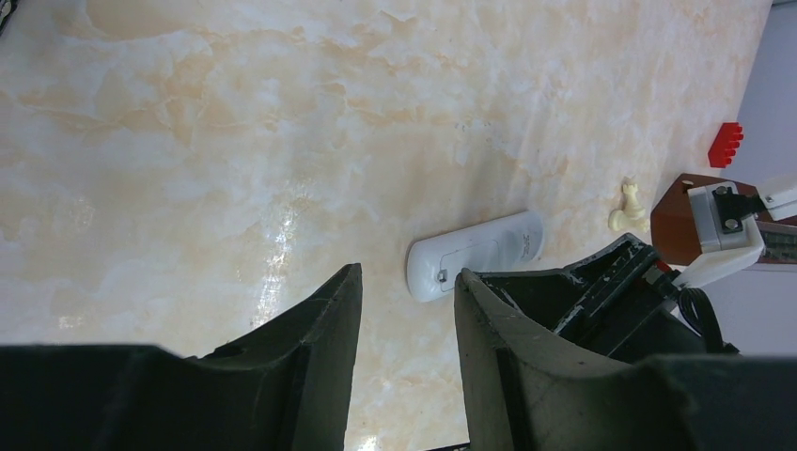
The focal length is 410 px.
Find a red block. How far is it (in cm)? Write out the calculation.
Location: (728, 138)
Opposite edges: (716, 166), (737, 122)
Apparent size = √((737 − 716)² + (166 − 122)²) = 49 px
Real size ≈ 7.2 cm
Distance from the camera = focal length × real size ÷ apparent size = 410 × 7.2 ÷ 49 = 60.2 cm
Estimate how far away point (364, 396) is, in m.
0.295
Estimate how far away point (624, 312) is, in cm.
22.3
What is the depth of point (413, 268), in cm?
28.8
